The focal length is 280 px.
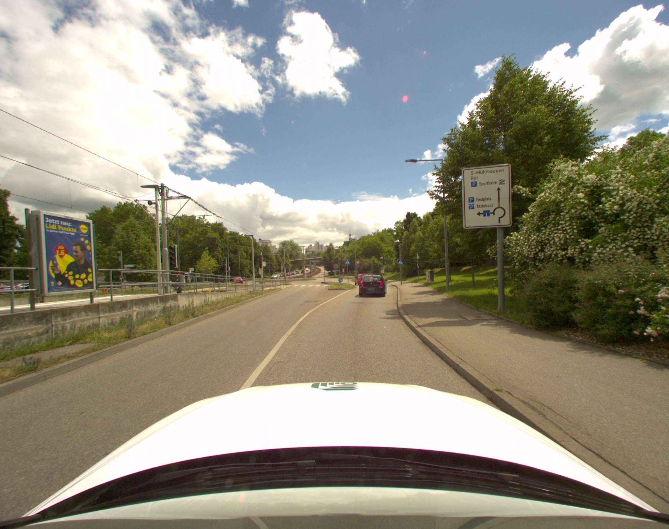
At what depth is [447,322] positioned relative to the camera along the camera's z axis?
7.90 metres

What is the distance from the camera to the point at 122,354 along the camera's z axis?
5.58 m

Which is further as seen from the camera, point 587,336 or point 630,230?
point 630,230

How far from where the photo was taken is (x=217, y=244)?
63.7 metres

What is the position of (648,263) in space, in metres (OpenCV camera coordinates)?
(5.75, -0.01, 5.29)

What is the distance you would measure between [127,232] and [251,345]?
36.9m

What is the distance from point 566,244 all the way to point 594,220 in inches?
41.0

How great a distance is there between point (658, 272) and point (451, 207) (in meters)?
9.79

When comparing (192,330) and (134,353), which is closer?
(134,353)

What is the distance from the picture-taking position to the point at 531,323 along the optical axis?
266 inches

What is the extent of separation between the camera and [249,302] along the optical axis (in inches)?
616

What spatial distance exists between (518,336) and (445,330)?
58.3 inches

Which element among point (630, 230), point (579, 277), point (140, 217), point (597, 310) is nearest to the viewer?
point (597, 310)

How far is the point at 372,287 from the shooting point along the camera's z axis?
17.3 m

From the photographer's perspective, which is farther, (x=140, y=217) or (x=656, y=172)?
(x=140, y=217)

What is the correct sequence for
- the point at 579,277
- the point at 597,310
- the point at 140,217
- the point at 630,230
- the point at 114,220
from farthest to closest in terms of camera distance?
the point at 140,217 > the point at 114,220 > the point at 630,230 > the point at 579,277 > the point at 597,310

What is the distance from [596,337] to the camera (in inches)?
202

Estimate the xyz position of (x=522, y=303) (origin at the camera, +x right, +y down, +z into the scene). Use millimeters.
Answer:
(4436, 917, 6721)

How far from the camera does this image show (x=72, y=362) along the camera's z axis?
15.5ft

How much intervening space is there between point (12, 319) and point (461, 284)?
74.5 ft

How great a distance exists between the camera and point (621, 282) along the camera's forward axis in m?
4.94

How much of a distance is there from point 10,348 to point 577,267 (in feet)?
38.0

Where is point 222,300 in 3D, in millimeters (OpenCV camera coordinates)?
(-6018, 1908, 14888)
